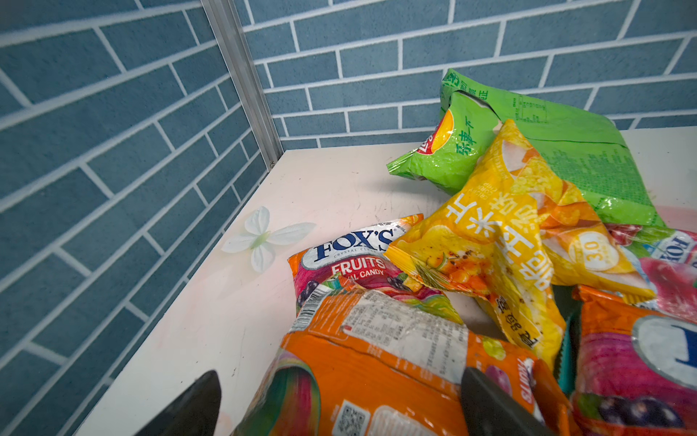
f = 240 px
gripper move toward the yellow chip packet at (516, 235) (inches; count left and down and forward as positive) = -4.0, -1.1, 2.4
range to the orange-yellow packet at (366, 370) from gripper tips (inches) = 0.6
